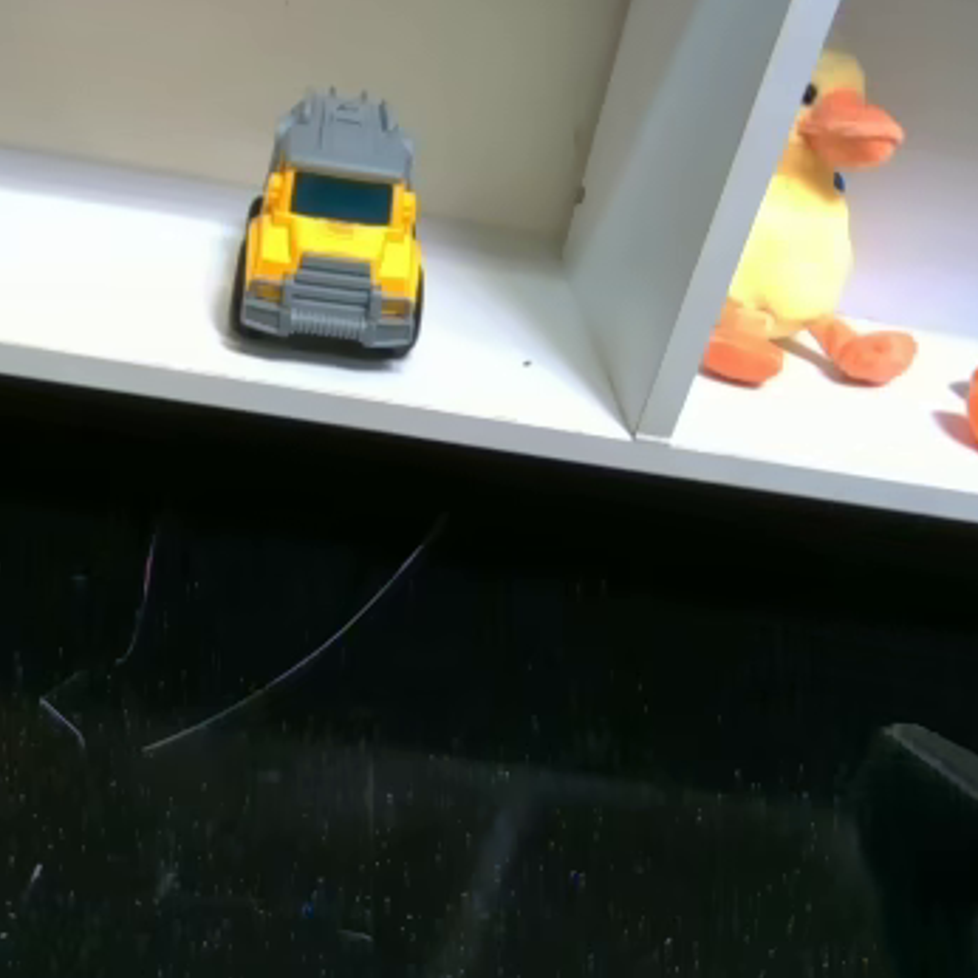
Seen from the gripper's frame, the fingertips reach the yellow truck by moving 0.018 metres to the left, 0.005 metres up and 0.227 metres forward.
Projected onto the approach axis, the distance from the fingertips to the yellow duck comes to 0.305 metres.
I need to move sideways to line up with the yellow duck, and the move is 0.164 metres to the right.
